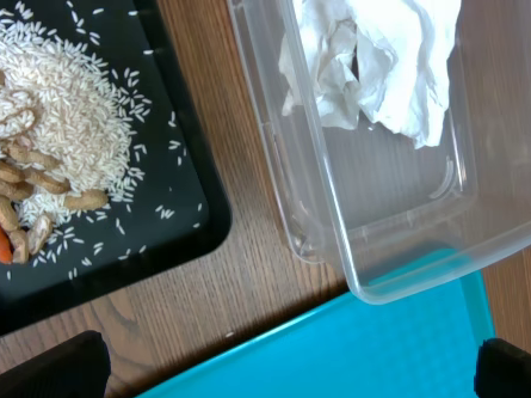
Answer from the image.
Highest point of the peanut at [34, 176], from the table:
2 centimetres
